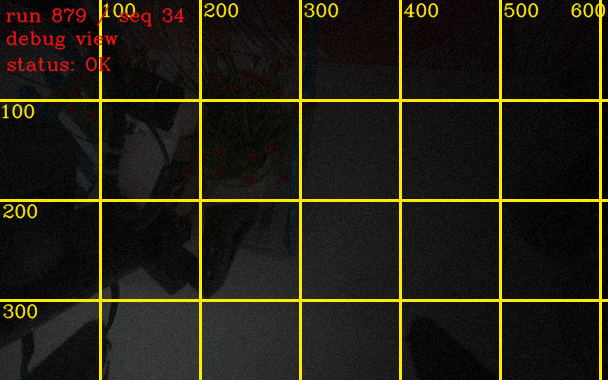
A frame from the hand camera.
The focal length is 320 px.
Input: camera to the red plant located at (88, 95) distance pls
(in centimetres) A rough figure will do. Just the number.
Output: 35
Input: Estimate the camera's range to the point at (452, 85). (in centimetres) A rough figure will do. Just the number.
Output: 58
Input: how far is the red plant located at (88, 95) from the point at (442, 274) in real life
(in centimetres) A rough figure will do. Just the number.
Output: 47
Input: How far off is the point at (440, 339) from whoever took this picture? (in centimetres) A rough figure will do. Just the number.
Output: 9
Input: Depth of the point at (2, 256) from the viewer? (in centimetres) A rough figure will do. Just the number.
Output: 13
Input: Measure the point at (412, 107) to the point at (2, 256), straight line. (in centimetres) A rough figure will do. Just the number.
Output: 55
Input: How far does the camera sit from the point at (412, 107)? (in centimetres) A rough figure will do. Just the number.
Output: 55
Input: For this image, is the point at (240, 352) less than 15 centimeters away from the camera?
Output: no
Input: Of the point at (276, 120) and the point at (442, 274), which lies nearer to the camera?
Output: point at (276, 120)
